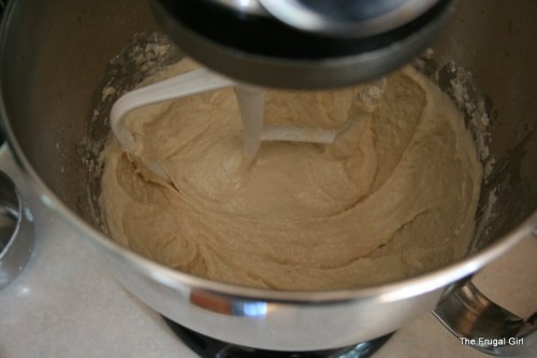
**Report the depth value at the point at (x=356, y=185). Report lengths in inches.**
17.8

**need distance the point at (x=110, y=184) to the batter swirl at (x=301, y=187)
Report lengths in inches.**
3.9

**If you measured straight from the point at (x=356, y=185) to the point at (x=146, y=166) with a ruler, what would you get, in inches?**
4.3

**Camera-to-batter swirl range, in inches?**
17.7

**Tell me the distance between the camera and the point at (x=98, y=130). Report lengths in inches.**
17.4

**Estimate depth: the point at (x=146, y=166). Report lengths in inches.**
17.2

